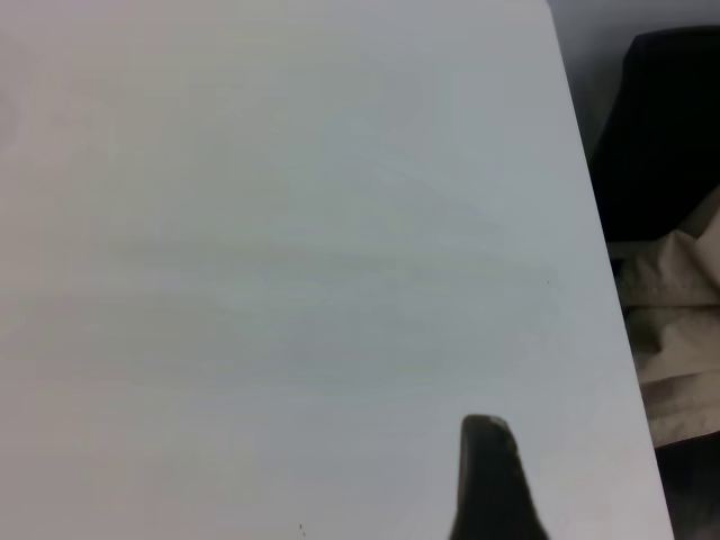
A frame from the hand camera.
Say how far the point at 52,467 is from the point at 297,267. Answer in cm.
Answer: 20.4 centimeters
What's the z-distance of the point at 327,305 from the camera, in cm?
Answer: 48.7 centimeters
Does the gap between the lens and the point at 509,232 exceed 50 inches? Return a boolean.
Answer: false
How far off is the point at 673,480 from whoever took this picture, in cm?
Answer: 80.8 centimeters
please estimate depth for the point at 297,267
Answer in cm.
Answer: 50.0 centimeters
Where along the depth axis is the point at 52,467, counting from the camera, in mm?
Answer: 410 millimeters
